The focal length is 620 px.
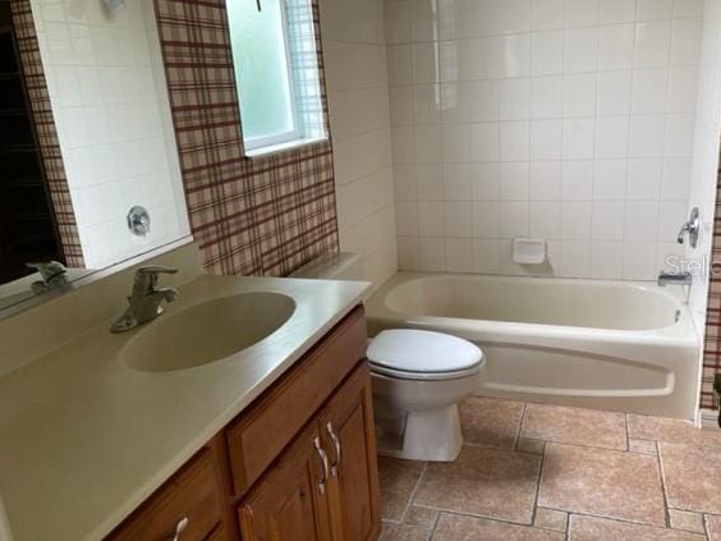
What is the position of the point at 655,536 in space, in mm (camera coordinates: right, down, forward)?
(912, 822, 1909)

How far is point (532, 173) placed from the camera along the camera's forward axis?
10.5 feet

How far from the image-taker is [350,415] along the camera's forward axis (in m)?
1.65

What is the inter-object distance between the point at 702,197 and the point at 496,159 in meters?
1.04

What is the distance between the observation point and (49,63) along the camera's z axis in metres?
1.45

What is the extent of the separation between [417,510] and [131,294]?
47.0 inches

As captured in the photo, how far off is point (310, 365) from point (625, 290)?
2.27m

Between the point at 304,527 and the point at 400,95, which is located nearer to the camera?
the point at 304,527

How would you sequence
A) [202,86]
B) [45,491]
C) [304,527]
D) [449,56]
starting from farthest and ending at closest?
1. [449,56]
2. [202,86]
3. [304,527]
4. [45,491]

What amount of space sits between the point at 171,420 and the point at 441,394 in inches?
51.4

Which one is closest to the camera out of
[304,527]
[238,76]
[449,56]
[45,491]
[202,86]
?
[45,491]

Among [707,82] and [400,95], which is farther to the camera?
[400,95]

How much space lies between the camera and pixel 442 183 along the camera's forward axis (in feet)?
11.1

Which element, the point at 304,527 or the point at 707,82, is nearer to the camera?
the point at 304,527

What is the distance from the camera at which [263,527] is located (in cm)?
123

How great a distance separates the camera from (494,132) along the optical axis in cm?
320

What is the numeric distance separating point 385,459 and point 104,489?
5.46 ft

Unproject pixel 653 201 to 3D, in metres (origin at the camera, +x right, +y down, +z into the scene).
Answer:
(1.44, -0.34, 3.01)

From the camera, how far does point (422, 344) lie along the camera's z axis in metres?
2.37

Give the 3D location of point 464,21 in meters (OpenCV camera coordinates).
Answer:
(0.52, -1.25, 3.08)

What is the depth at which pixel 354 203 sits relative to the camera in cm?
296

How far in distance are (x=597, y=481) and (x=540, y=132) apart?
5.64ft

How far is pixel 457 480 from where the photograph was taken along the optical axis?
225cm
